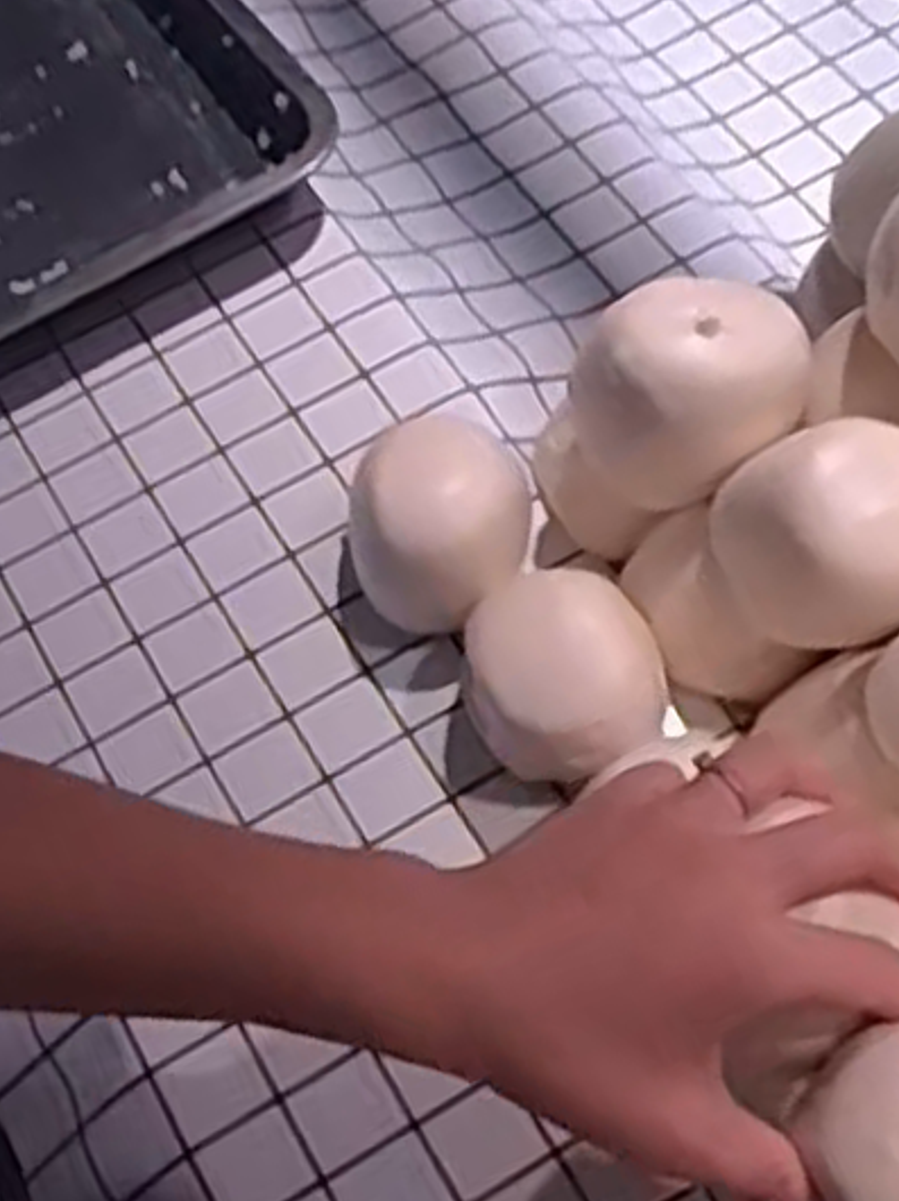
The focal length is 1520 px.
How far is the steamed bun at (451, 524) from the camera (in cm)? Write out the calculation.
Opposite edges: (436, 411), (436, 638)
True span ~ 10.0 cm
Apparent span = 638 - 411 = 227 px
Depth = focal length * true span / apparent span = 1520 * 10.0 / 227 = 67.0 cm
